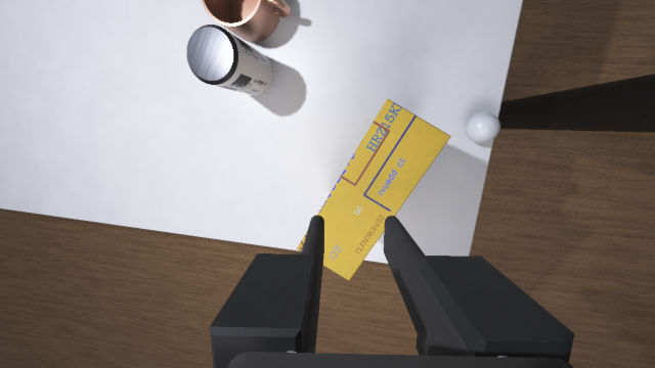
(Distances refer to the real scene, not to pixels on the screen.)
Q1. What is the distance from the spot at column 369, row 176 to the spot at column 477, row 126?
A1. 8.7 in

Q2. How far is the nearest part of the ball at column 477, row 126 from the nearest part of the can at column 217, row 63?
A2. 11.7 in

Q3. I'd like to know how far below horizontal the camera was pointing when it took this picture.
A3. 75 degrees

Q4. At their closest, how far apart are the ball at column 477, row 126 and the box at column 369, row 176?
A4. 2.7 in

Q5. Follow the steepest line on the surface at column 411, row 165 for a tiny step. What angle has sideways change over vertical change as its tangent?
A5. 90 degrees

